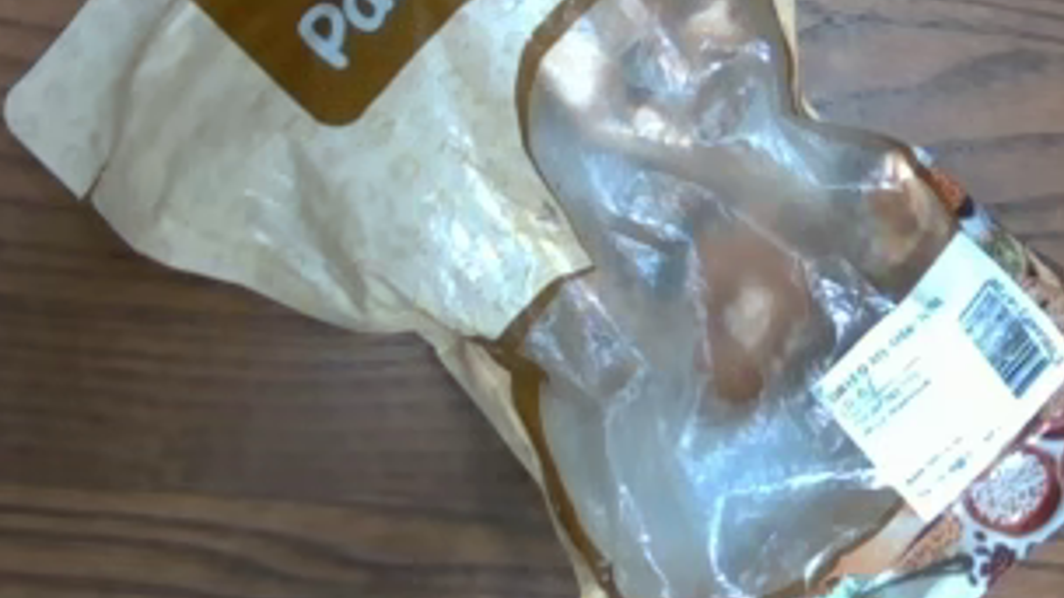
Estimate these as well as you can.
Prompt: How wide is the white barcode label at (957, 365), for grasping purposes? Round it.
Response: 5 cm

Prompt: Can you tell how far the white barcode label at (957, 365) is from the camera? Round it.
Response: 23 cm

